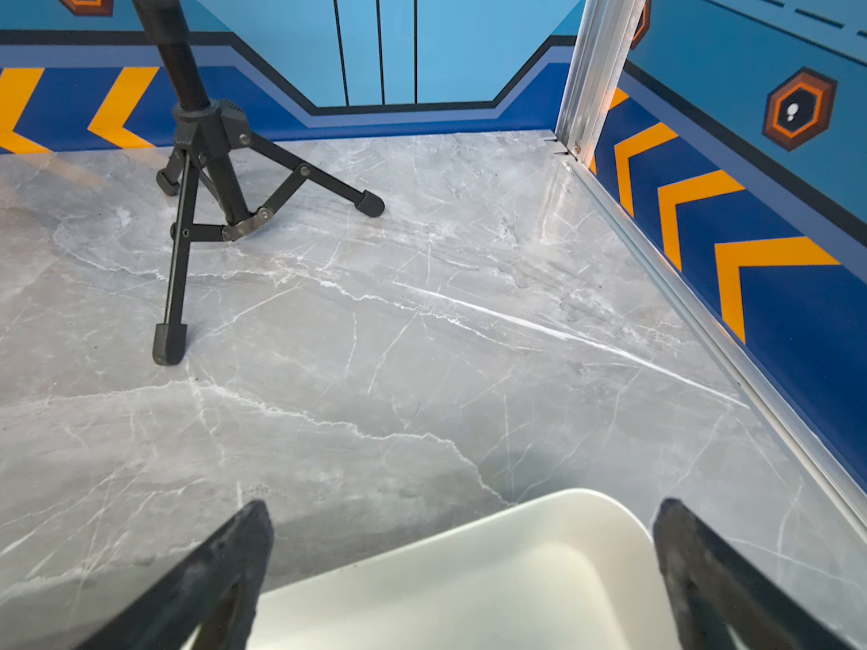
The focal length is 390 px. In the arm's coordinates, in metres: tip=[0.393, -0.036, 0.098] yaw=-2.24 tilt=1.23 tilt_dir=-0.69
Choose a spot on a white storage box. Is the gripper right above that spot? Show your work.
White storage box: pixel (460, 579)
Going straight down, the gripper lands at: (449, 591)
Error right in the image: about 0.004 m
Error up in the image: about 0.005 m
Image right, in the arm's axes = (cos(yaw), sin(yaw)) = (cos(-2.24), sin(-2.24)) = (-0.620, -0.784)
Image up, in the arm's axes = (-sin(yaw), cos(yaw)) = (0.784, -0.620)
Move = error right * image right + error up * image up = 0.004 * (-0.620, -0.784) + 0.005 * (0.784, -0.620) = (0.001, -0.006) m
New position = tip + move = (0.393, -0.036) + (0.001, -0.006) = (0.394, -0.042) m
Distance to move = sqrt(0.001^2 + (-0.006)^2) = 0.006 m
Lined up (within 0.02 m)? 0.006 < 0.02, so yes
